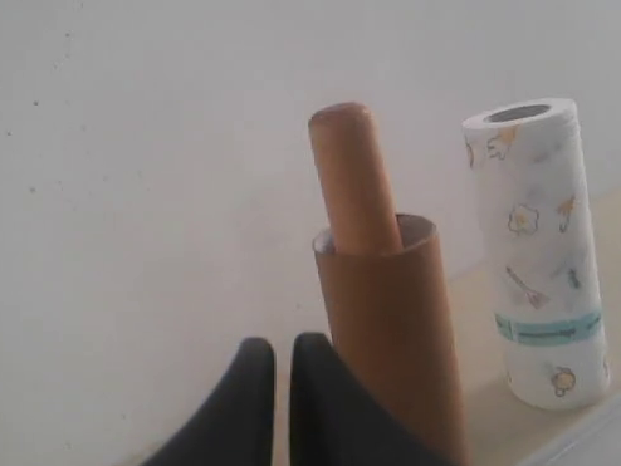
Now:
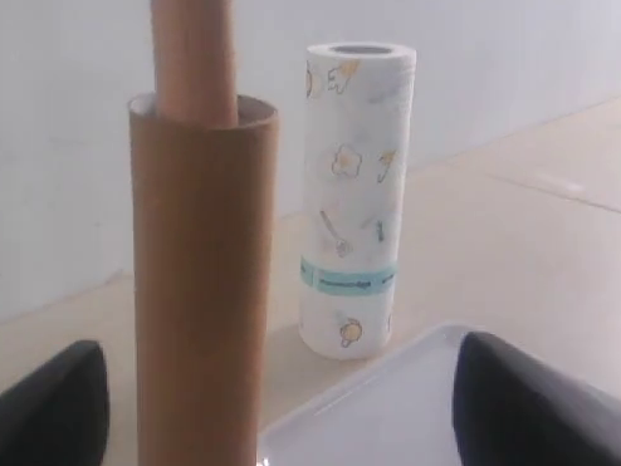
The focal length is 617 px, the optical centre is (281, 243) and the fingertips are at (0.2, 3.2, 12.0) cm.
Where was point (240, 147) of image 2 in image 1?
[407, 264]
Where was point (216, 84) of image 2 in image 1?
[379, 221]
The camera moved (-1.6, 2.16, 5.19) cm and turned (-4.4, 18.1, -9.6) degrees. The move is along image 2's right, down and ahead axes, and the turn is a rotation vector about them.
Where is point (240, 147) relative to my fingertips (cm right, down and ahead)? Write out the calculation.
In image 1: (407, 264)
Lens distortion: small
Without the rotation = (407, 264) rotated by (4.4, -18.1, 9.6) degrees = (210, 221)
Parallax in y = 221 - 147 = 74 px
Pixels from centre = 221 - 243 = -22 px
Depth = (focal length × move down - pixels from centre × move ahead) / parallax = (617 × 2.16 - (-22) × 5.19) / 74 = (1332.72 - (-114.18)) / 74 = 1446.9 / 74 = 19.6 cm
Right of the camera = (x - centre x) × depth / focal length = (240 - 281) × 19.6 / 617 = -1.3 cm
Down from the camera = (y - centre y) × depth / focal length = (147 - 243) × 19.6 / 617 = -3.0 cm
Offset = (right, down, depth) - fingertips = (-1.3, -3.0, 19.6) - (0.2, 3.2, 12.0) = (-1.5, -6.2, 7.6) cm
Is that point where the fingertips would close? no
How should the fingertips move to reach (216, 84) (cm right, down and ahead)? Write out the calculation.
In image 1: (379, 221)
Lens distortion: small
Without the rotation = (379, 221) rotated by (4.4, -18.1, 9.6) degrees = (190, 173)
Parallax in y = 173 - 84 = 89 px
Pixels from centre = 173 - 243 = -70 px
Depth = (focal length × move down - pixels from centre × move ahead) / parallax = (617 × 2.16 - (-70) × 5.19) / 89 = (1332.72 - (-363.3)) / 89 = 1696.02 / 89 = 19.1 cm
Right of the camera = (x - centre x) × depth / focal length = (216 - 281) × 19.1 / 617 = -2.0 cm
Down from the camera = (y - centre y) × depth / focal length = (84 - 243) × 19.1 / 617 = -4.9 cm
Offset = (right, down, depth) - fingertips = (-2.0, -4.9, 19.1) - (0.2, 3.2, 12.0) = (-2.2, -8.1, 7.1) cm
Is that point where the fingertips would close? no
